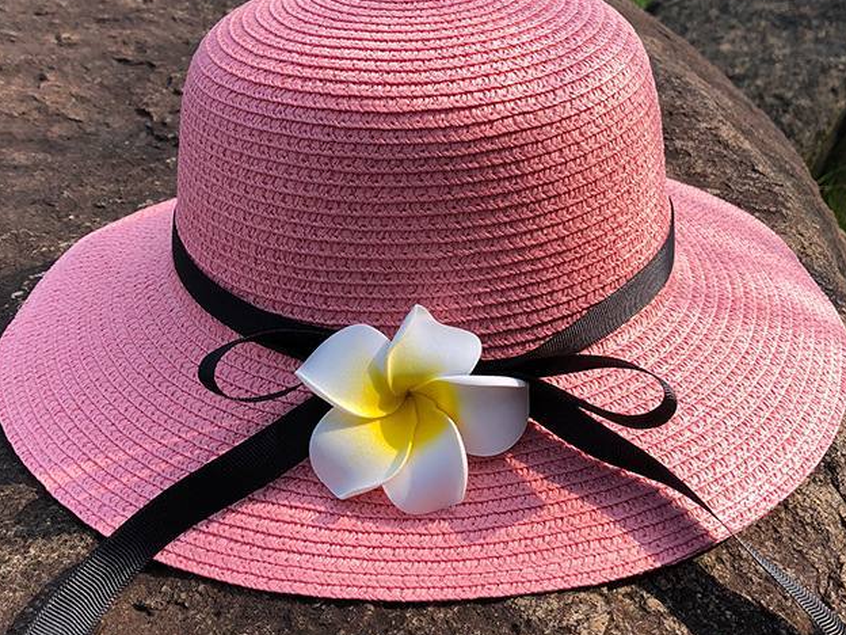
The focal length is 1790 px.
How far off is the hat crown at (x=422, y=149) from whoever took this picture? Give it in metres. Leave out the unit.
0.633
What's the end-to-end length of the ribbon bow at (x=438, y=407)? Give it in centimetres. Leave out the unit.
16.4
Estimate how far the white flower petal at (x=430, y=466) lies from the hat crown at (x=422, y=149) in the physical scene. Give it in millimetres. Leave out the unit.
112
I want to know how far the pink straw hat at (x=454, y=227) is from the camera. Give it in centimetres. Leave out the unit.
64.6
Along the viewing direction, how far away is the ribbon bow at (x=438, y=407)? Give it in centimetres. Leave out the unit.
63.9
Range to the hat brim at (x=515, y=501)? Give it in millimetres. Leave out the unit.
649
